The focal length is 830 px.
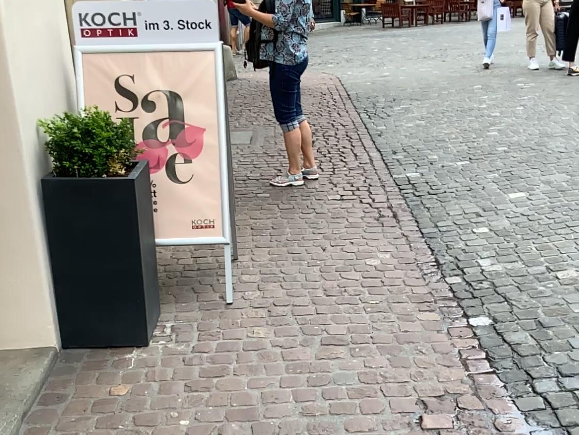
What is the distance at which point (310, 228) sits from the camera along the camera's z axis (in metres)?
4.92

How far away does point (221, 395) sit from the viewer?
2949 mm

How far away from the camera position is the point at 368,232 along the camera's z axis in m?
4.83

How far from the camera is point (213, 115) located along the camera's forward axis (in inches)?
149

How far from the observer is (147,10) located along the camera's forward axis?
12.7ft

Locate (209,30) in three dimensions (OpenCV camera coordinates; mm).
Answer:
(-360, -841, 3819)

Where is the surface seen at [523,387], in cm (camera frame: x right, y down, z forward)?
(84, 61, 292)

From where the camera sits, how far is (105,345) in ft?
11.0

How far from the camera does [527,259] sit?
4.18 metres

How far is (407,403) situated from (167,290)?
1.56 m

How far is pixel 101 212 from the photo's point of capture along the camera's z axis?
3.22m

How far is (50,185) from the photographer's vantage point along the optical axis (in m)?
3.24

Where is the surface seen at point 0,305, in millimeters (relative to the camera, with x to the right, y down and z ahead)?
(-1131, 347, 3246)

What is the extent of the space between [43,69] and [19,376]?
1.22m

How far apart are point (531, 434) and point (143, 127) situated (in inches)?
85.6
